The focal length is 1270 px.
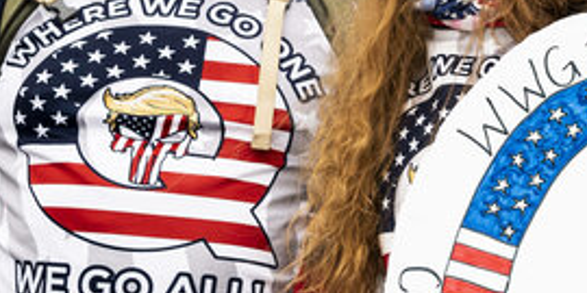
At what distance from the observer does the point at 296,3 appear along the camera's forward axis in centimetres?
274

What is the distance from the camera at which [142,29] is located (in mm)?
2682

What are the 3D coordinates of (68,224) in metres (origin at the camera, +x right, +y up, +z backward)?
(-0.44, -0.15, -2.58)

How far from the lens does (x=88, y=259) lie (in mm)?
2552

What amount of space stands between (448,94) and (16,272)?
1021 mm

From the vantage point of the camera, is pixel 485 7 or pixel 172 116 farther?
pixel 172 116

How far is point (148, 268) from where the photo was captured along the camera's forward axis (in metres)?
2.52

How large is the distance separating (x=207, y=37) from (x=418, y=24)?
1.95 ft

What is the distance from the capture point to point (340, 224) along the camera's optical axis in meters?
2.14

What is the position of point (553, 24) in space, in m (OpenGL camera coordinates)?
(0.39, 0.19, -1.91)

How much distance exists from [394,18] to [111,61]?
70 cm

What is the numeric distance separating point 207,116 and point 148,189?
0.19 meters

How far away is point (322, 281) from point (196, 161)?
530 millimetres

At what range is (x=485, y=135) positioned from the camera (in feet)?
6.25

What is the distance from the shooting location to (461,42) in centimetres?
215

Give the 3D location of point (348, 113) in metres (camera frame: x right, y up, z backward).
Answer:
(0.10, 0.06, -2.21)

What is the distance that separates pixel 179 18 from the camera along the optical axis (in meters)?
2.68

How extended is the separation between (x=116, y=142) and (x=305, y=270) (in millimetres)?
590

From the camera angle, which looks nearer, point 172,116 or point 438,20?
point 438,20

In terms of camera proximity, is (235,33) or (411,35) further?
(235,33)

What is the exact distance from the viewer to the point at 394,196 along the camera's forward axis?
7.05 feet
